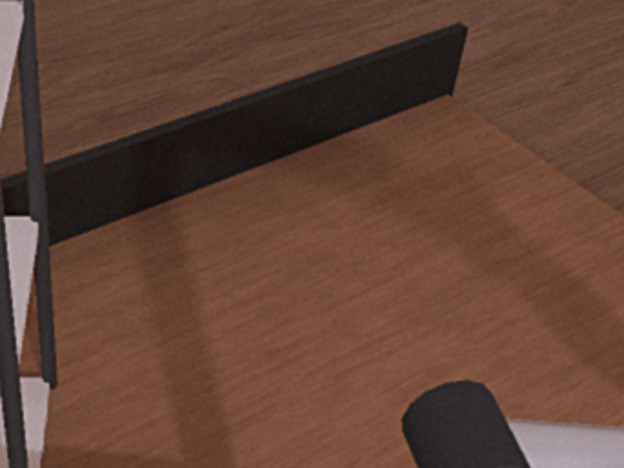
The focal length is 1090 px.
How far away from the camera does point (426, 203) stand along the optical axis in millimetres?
1619

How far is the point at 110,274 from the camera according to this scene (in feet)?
4.676

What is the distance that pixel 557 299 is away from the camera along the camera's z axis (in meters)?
1.488

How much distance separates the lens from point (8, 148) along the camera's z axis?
2768mm
